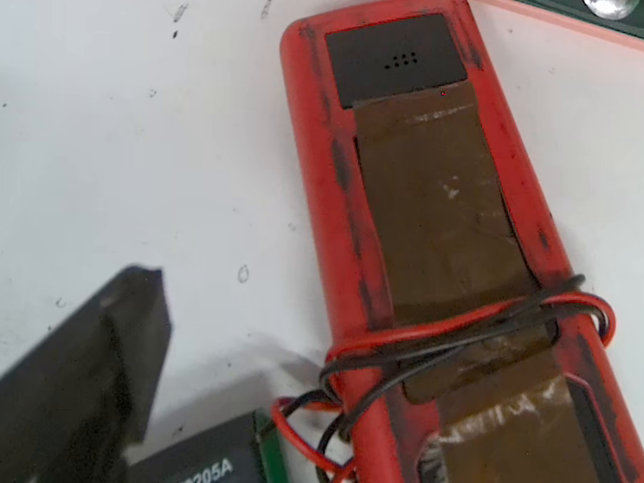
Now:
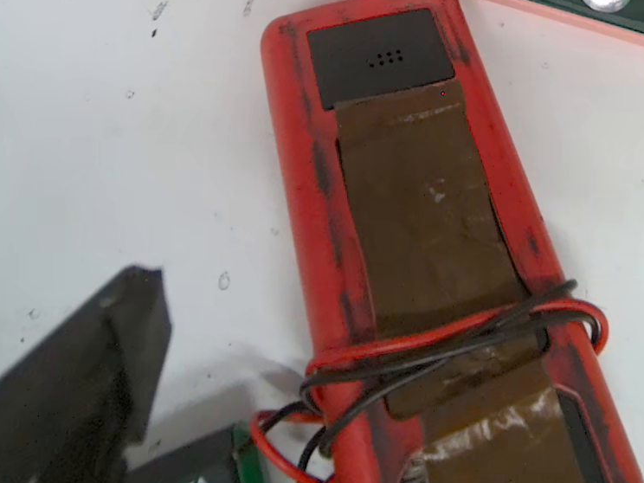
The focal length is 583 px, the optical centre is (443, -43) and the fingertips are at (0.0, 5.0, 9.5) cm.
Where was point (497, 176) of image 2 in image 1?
[508, 174]
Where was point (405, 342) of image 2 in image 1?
[421, 330]
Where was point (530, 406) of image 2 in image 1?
[541, 393]
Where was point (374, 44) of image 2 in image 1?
[389, 47]
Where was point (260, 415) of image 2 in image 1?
[281, 401]
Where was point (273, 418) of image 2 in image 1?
[292, 404]
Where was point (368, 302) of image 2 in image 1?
[385, 292]
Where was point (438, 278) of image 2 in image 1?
[452, 270]
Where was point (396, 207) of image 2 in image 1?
[412, 202]
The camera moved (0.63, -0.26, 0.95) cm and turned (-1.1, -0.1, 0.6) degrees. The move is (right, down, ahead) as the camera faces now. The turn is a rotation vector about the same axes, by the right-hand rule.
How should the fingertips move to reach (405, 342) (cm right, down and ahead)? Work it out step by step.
Same point in image 1: (421, 330)
Lens distortion: small
Without the rotation = (421, 330) rotated by (1.1, 0.1, -0.6) degrees = (426, 315)
Parallax in y = 315 − 342 = -27 px
Pixels from centre = 315 − (-43) = 358 px
Depth = (focal length × move down − pixels from centre × move ahead) / parallax = (583 × (-0.26) − 358 × 0.95) / (-27) = (-151.58 − 340.1) / (-27) = -491.68 / (-27) = 18.2 cm
Right of the camera ≈ -1.2 cm
Down from the camera ≈ 11.3 cm
From the fingertips = (right, down, depth) − fingertips = (-1.2, 11.3, 18.2) − (0.0, 5.0, 9.5) = (-1.2, 6.3, 8.7) cm
Would closing now pinch that exact spot? no
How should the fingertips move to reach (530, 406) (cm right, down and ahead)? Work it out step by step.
Same point in image 1: (541, 393)
Lens distortion: small
Without the rotation = (541, 393) rotated by (1.1, 0.1, -0.6) degrees = (545, 375)
Parallax in y = 375 − 406 = -31 px
Pixels from centre = 375 − (-43) = 418 px
Depth = (focal length × move down − pixels from centre × move ahead) / parallax = (583 × (-0.26) − 418 × 0.95) / (-31) = (-151.58 − 397.1) / (-31) = -548.68 / (-31) = 17.7 cm
Right of the camera ≈ 2.7 cm
Down from the camera ≈ 12.8 cm
From the fingertips = (right, down, depth) − fingertips = (2.7, 12.8, 17.7) − (0.0, 5.0, 9.5) = (2.7, 7.8, 8.2) cm
Would closing now pinch that exact spot? no
